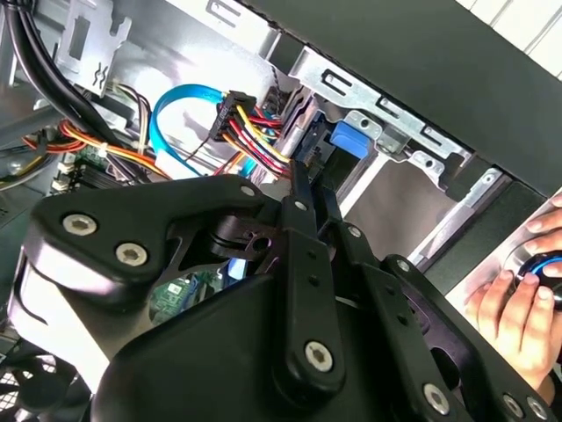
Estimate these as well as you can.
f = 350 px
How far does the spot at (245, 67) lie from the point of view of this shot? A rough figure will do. 286 millimetres
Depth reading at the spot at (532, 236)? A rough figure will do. 360 millimetres
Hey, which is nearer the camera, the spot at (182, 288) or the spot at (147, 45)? the spot at (147, 45)
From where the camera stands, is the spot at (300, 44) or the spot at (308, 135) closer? the spot at (300, 44)
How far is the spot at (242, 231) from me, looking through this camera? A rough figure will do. 116 millimetres
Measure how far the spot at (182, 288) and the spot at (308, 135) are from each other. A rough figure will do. 280 millimetres
